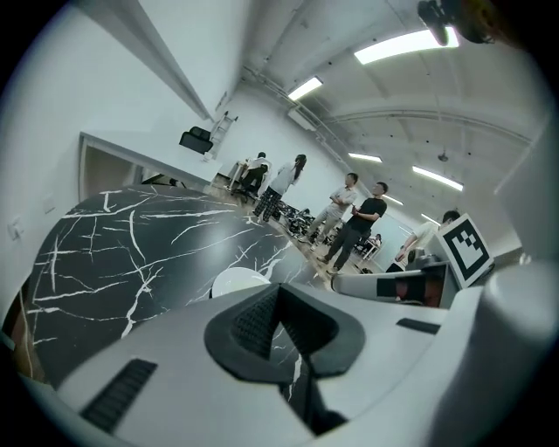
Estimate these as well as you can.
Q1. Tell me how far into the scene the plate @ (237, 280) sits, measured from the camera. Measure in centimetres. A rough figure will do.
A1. It's about 27 cm away.

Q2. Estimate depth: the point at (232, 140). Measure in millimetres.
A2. Somewhere near 3470 mm.

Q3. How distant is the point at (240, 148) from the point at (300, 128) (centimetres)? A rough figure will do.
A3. roughly 213 cm

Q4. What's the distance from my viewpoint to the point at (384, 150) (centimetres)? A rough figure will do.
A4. I'd say 326 cm.

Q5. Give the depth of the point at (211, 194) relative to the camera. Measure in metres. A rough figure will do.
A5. I'd say 2.44 m.

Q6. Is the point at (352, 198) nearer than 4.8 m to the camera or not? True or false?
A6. True.

